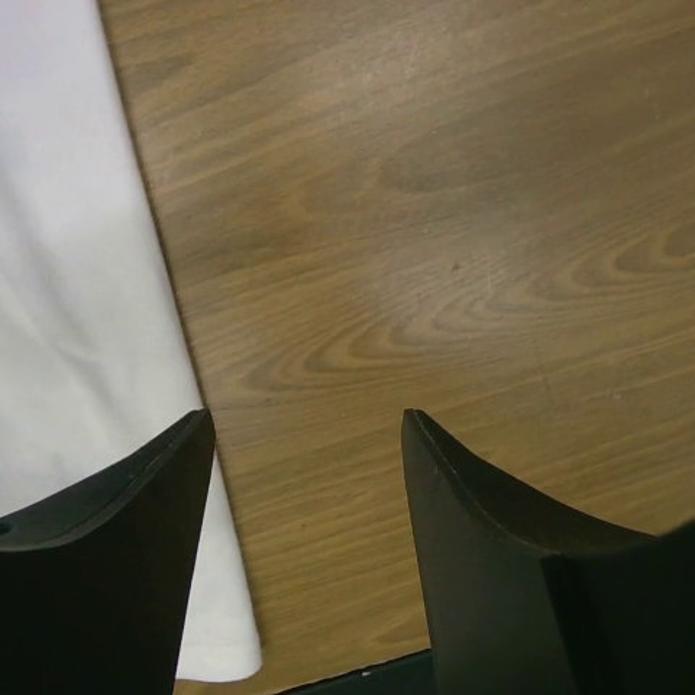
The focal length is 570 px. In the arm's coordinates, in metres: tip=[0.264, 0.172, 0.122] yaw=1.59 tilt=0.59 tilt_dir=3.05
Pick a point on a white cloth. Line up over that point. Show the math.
White cloth: at (26, 358)
Going straight down, the gripper lands at: (296, 324)
Offset right in the image ≈ -0.118 m
Offset up in the image ≈ -0.011 m
Image right, in the arm's axes = (cos(yaw), sin(yaw)) = (cos(1.59), sin(1.59)) = (-0.019, 1.000)
Image up, in the arm's axes = (-sin(yaw), cos(yaw)) = (-1.000, -0.019)
Move = offset right × image right + offset up × image up = -0.118 × (-0.019, 1.000) + (-0.011) × (-1.000, -0.019) = (0.013, -0.118) m
Target = tip + move = (0.264, 0.172) + (0.013, -0.118) = (0.277, 0.054) m
Length of the move = √(0.013² + (-0.118)²) = 0.119 m
Lined up before moving (within 0.02 m)? 0.119 ≥ 0.02, so no
